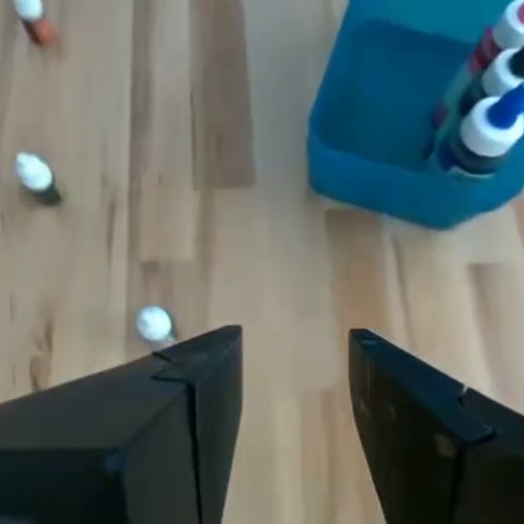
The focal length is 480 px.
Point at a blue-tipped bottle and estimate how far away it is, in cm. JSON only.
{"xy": [473, 151], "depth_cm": 24.6}
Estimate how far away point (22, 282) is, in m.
0.297
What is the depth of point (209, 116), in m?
0.342
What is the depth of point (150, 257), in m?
0.306
